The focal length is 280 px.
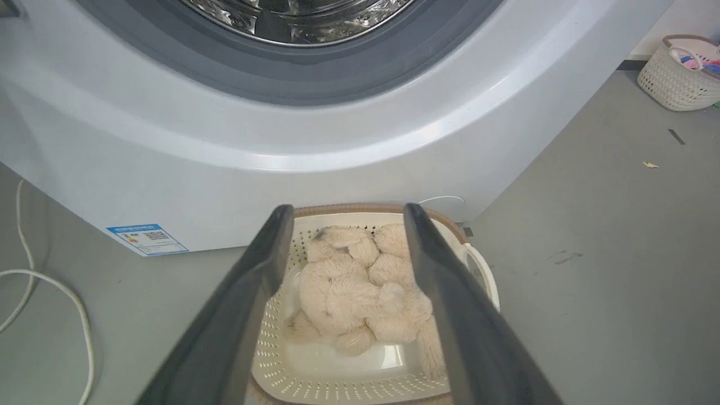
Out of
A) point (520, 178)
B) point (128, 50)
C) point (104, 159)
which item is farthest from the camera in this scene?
point (520, 178)

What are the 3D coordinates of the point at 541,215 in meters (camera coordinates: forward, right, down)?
(0.600, 0.416, 0.044)

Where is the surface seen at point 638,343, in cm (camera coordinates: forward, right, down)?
(46.0, 51.3, 26.8)

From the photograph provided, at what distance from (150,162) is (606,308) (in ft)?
2.492

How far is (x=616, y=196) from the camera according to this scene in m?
0.642

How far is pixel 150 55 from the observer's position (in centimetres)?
21.0

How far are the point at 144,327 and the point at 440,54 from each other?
22.38 inches

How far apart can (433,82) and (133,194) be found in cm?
35.8

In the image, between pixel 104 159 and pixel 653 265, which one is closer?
pixel 104 159

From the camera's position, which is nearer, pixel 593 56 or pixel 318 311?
pixel 593 56

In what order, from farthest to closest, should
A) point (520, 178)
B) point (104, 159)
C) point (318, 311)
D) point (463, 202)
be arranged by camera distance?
point (520, 178), point (463, 202), point (318, 311), point (104, 159)

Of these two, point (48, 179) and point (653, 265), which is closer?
point (48, 179)

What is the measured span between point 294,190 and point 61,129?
226 mm

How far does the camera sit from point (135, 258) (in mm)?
486

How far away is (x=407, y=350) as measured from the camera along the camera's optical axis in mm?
426

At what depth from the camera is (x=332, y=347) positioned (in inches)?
16.99

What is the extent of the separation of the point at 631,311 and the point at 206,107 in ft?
2.534

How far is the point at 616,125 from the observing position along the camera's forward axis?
30.88 inches

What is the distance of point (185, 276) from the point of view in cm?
47.7

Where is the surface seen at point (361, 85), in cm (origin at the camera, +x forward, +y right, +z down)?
(25.9, 0.6, -10.4)

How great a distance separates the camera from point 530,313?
48.2 cm

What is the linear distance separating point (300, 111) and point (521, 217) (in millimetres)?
543

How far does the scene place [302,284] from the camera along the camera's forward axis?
39.0 centimetres
